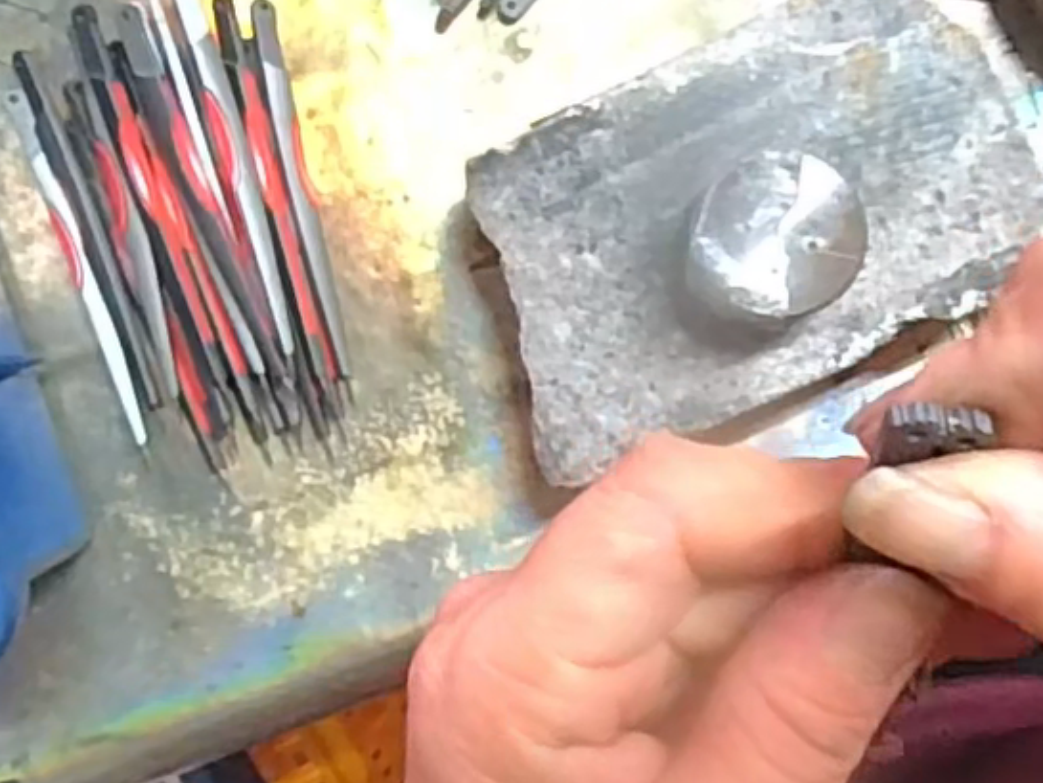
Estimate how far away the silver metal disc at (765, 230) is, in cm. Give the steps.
Opposite edges: (686, 241), (868, 240)
True size ≈ 3.9 cm
Size in the image = √((868 - 686)² + (241 - 240)²) = 182 px
Focal length ≈ 1100 px
Distance = focal length · true size / size in the image = 1100 · 3.9 / 182 = 23.6 cm
